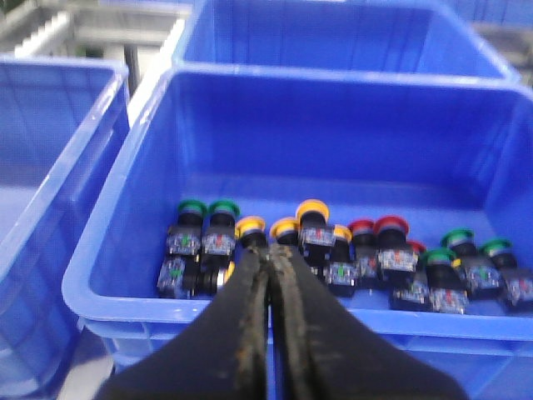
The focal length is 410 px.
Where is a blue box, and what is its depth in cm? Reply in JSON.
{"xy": [63, 118], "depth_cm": 51.2}
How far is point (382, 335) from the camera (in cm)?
25.1
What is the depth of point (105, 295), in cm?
28.2
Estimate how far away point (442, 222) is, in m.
0.528
